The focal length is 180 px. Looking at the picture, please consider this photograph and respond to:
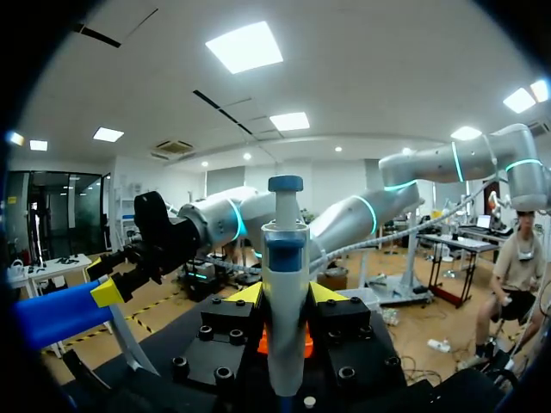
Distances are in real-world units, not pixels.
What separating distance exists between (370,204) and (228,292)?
2332mm

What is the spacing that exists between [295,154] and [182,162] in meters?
3.122

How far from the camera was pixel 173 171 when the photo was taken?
4.832 m

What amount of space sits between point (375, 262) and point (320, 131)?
9.340ft

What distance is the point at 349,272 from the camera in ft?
9.490

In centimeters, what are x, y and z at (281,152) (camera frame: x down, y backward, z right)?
(-159.8, -449.5, -8.4)

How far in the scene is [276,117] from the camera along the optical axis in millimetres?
2666

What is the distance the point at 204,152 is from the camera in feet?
13.490

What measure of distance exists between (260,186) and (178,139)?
9.571 ft

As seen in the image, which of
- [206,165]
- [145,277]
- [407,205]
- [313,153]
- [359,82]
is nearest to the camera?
[145,277]

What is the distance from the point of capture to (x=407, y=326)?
3.925 ft

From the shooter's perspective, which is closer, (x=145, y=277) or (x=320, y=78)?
(x=145, y=277)

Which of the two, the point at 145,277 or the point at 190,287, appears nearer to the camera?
the point at 145,277

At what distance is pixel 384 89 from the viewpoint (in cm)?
168.5

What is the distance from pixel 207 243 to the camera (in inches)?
10.89

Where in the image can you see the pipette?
[284,249]

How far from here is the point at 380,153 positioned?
4.223m

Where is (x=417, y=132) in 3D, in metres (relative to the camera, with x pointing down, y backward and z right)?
(-1.680, -2.676, 2.698)
